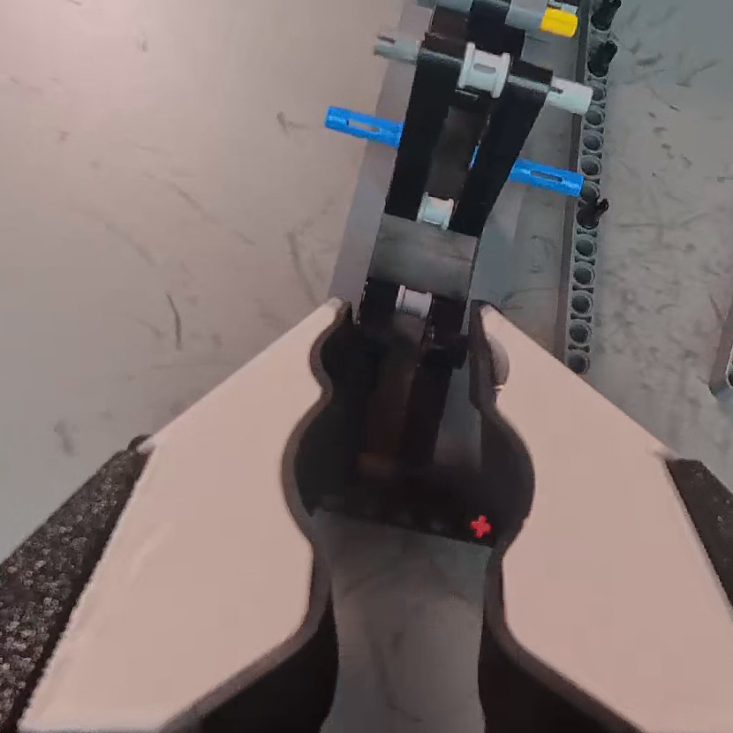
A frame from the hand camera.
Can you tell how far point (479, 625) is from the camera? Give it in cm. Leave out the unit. 15.8
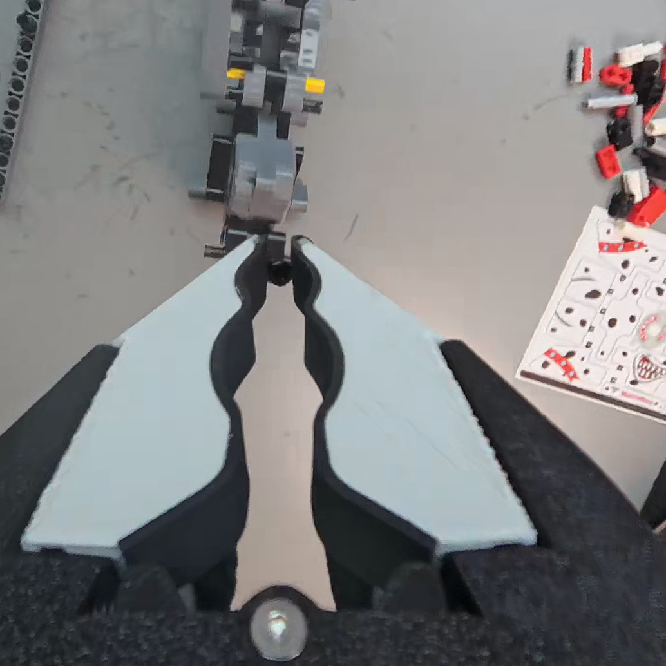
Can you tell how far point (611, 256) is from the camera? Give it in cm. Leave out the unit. 31.2
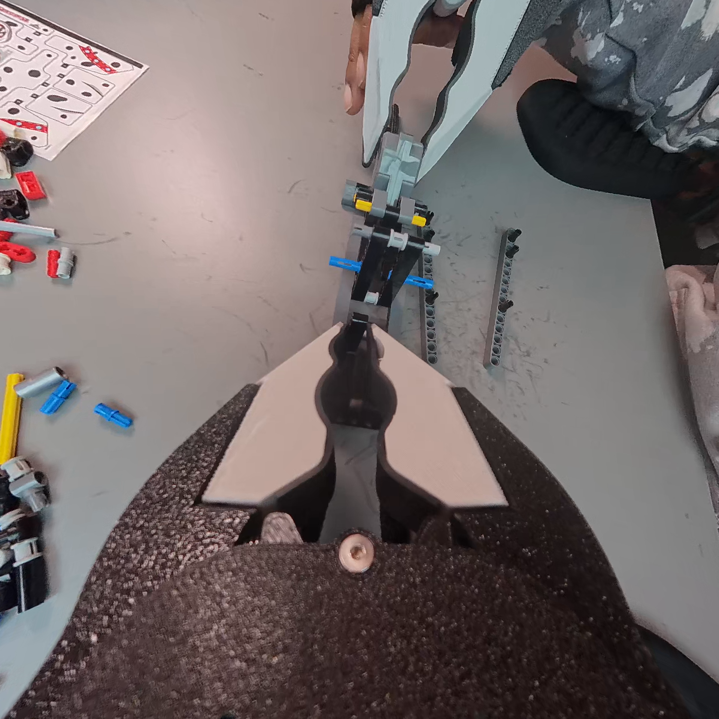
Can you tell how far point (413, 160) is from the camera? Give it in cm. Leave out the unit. 16.8
